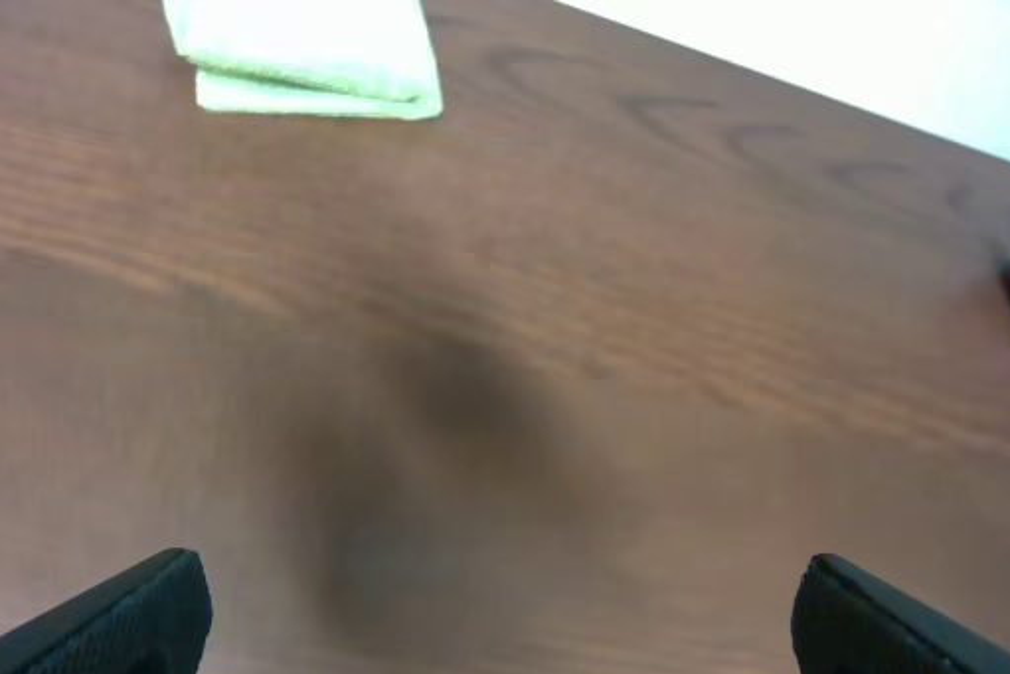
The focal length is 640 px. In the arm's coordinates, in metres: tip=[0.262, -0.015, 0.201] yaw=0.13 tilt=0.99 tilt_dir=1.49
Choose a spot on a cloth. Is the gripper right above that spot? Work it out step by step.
Cloth: pixel (329, 58)
Going straight down, the gripper lands at: (337, 663)
Gap right in the picture ≈ -0.050 m
Gap up in the picture ≈ 0.318 m
Picture right, in the arm's axes = (cos(yaw), sin(yaw)) = (cos(0.13), sin(0.13)) = (0.992, 0.130)
Picture up, in the arm's axes = (-sin(yaw), cos(yaw)) = (-0.130, 0.992)
Move = gap right * picture right + gap up * picture up = -0.050 * (0.992, 0.130) + 0.318 * (-0.130, 0.992) = (-0.091, 0.309) m
New position = tip + move = (0.262, -0.015) + (-0.091, 0.309) = (0.171, 0.294) m
Distance to move = sqrt((-0.091)^2 + 0.309^2) = 0.322 m
Lined up (within 0.02 m)? 0.322 >= 0.02, so no
